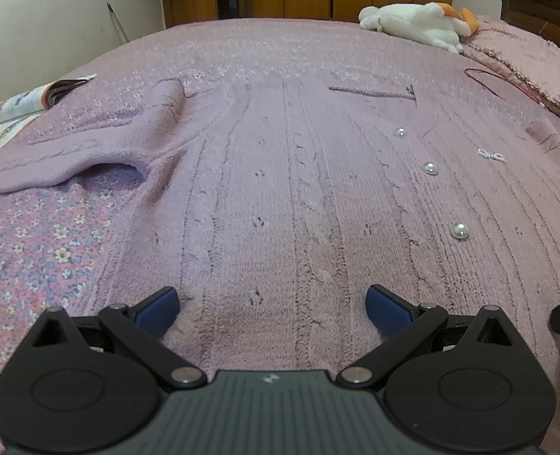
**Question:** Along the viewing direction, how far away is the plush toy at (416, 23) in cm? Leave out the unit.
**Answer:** 81.2

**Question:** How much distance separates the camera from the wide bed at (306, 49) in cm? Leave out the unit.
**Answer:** 55.1

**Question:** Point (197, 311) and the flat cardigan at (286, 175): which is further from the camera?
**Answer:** flat cardigan at (286, 175)

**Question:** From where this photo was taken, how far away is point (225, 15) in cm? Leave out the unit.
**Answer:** 244.6

